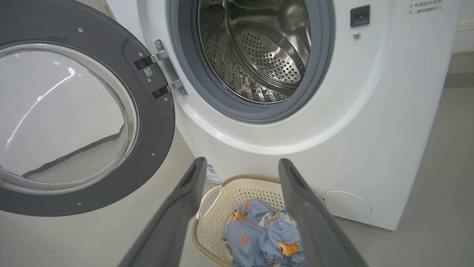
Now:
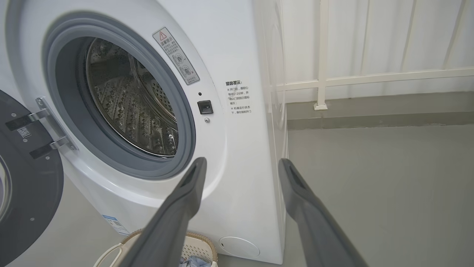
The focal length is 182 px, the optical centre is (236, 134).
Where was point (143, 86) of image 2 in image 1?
[232, 39]
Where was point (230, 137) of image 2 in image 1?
[393, 53]
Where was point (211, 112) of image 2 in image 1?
[367, 21]
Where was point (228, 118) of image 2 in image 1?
[397, 24]
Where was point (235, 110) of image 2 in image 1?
[416, 8]
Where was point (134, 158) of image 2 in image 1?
[238, 104]
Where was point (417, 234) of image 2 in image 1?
out of view
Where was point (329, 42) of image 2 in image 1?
out of view
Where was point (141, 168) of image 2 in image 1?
[246, 113]
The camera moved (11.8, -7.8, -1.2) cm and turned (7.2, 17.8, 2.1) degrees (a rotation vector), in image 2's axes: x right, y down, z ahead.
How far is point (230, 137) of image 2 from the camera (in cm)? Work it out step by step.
In image 1: (393, 53)
Lens distortion: too large to triangulate
Estimated depth ≈ 27.9 cm
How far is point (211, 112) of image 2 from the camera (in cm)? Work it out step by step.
In image 1: (367, 21)
Lens distortion: too large to triangulate
Estimated depth ≈ 28.0 cm
